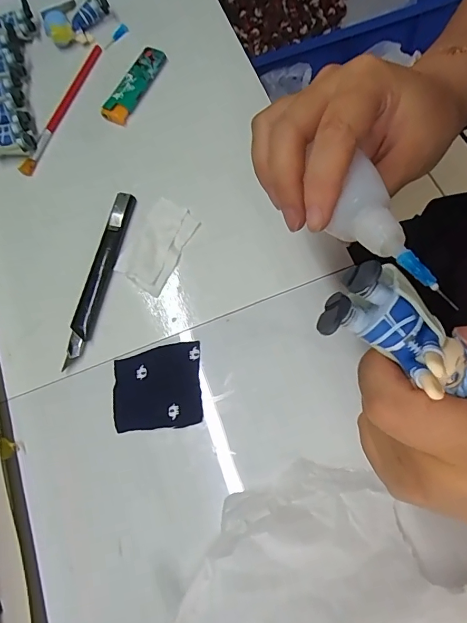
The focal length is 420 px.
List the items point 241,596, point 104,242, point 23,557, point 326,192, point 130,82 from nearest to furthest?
point 326,192 < point 241,596 < point 23,557 < point 104,242 < point 130,82

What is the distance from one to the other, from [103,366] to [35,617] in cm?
15.5

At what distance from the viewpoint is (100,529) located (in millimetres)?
271

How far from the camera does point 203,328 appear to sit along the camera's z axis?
30.5 centimetres

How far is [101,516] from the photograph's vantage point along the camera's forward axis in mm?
274

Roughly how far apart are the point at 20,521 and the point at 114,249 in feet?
0.65

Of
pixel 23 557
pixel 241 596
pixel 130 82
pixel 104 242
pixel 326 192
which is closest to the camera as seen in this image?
pixel 326 192

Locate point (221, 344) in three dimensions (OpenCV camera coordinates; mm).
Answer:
(-8, 24, 300)

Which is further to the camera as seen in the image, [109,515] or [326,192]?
[109,515]

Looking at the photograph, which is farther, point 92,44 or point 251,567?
point 92,44

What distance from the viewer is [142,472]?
279mm

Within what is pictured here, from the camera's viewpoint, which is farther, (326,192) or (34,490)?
(34,490)

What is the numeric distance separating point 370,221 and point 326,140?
0.125 feet

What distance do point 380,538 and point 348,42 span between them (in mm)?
793

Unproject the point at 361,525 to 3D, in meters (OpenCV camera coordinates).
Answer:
(0.073, 0.121, 0.239)

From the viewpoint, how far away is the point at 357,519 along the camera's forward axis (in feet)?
0.79

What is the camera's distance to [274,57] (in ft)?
2.44

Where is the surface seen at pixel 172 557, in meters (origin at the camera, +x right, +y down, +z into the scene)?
(-0.037, 0.148, 0.252)

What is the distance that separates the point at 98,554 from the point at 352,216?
0.25 meters

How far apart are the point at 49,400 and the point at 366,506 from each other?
0.728 ft

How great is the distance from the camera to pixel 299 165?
186mm

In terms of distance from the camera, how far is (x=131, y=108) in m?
0.37

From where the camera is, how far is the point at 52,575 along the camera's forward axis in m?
0.26
